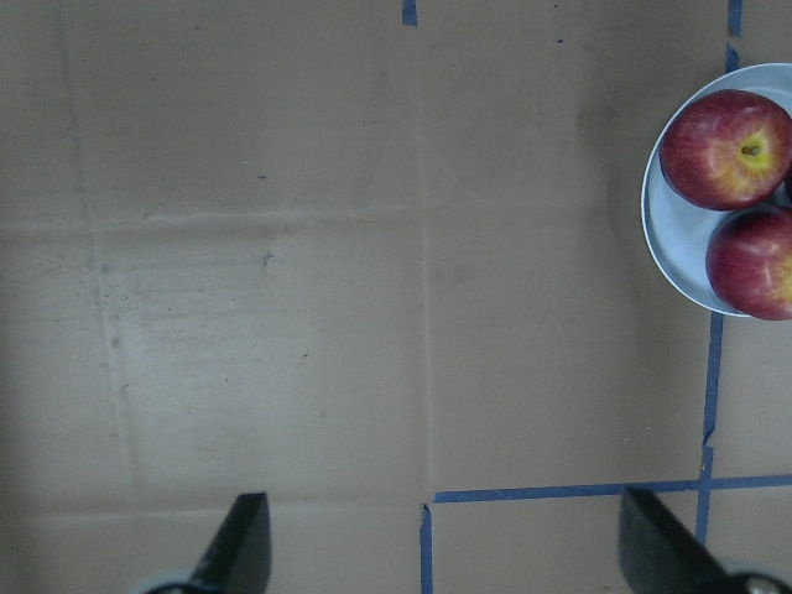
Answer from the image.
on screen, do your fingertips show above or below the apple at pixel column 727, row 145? In the 2D image, the fingertips are below the apple at pixel column 727, row 145.
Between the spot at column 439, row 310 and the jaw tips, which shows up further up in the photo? In the photo, the spot at column 439, row 310 appears further up.
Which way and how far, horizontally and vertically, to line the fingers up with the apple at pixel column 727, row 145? Jog 19.4cm to the right and 13.3cm up.
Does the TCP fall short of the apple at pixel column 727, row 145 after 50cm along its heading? No
